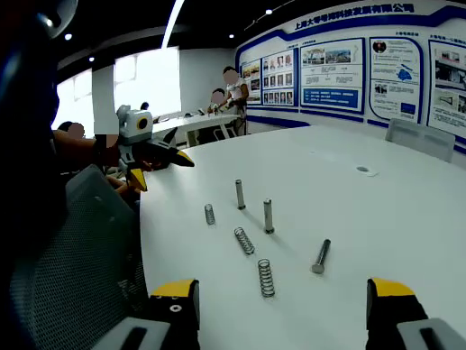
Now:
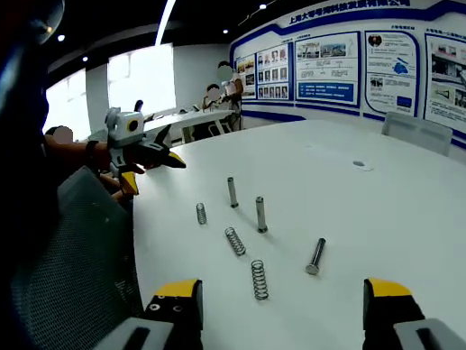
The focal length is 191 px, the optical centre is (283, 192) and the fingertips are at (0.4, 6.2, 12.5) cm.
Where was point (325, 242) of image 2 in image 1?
[330, 243]
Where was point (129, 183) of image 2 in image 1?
[137, 179]
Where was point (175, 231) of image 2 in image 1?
[183, 231]
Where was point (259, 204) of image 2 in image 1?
[266, 205]
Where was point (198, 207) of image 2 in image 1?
[207, 208]
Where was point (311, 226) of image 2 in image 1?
[315, 228]
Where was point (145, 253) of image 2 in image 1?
[152, 252]
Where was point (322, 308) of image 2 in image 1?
[326, 306]
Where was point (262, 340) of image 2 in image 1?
[267, 337]
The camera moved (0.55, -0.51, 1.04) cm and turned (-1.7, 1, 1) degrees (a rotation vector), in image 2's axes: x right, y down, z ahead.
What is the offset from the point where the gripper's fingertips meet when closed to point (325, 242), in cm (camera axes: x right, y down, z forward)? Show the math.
Same point in image 1: (330, 243)
Lens distortion: small
With the camera's turn undone = (330, 243) rotated by (1.7, -1, -1) degrees = (327, 236)
Shift in y = 236 − 242 = -6 px, too small to triangulate
Depth by eye ≈ 27.0 cm
Right of the camera ≈ 6.2 cm
Down from the camera ≈ 7.4 cm
From the fingertips = (right, down, depth) − fingertips = (6.2, 7.4, 27.0) − (0.4, 6.2, 12.5) = (5.8, 1.2, 14.5) cm
Between the fingers? no
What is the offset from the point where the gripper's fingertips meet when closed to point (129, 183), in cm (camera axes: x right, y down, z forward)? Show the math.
Same point in image 1: (137, 179)
Lens distortion: too large to triangulate
Depth by eye ≈ 21.8 cm
Right of the camera ≈ -23.3 cm
Down from the camera ≈ -1.4 cm
From the fingertips = (right, down, depth) − fingertips = (-23.3, -1.4, 21.8) − (0.4, 6.2, 12.5) = (-23.7, -7.6, 9.3) cm
Between the fingers? no
